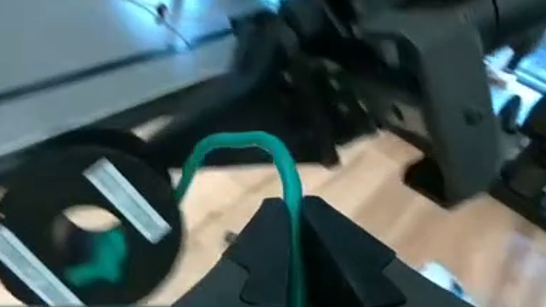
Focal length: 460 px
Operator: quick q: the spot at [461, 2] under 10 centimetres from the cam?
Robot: No
